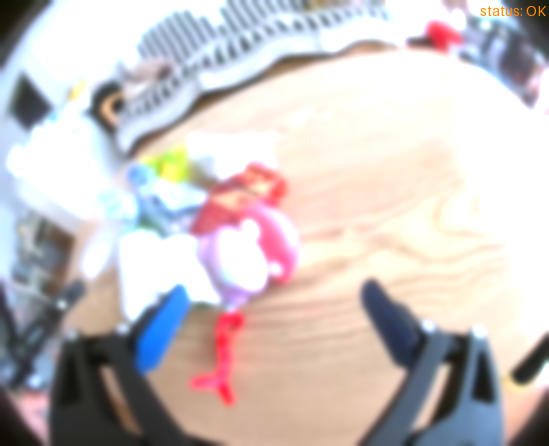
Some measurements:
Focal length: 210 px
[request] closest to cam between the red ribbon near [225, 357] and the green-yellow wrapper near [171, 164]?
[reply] red ribbon
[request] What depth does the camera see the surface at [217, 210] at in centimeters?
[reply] 18.6
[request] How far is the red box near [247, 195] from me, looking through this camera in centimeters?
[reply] 18.2
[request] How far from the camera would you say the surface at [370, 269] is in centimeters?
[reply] 13.3
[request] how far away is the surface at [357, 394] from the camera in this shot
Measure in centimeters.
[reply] 9.6
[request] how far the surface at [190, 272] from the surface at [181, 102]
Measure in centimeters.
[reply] 99.7
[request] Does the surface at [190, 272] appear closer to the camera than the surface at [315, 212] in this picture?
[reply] Yes
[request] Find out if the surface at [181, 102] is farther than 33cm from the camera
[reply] Yes
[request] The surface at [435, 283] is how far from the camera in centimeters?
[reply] 10.9
